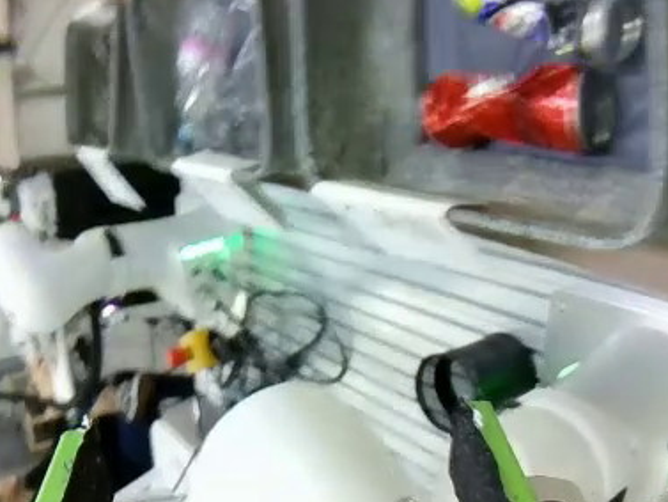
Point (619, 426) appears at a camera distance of 45 centimeters.
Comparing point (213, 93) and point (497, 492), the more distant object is point (213, 93).
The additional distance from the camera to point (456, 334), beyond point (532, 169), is 26 centimeters.
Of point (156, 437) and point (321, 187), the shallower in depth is point (321, 187).
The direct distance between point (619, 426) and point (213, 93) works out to 54 centimeters.
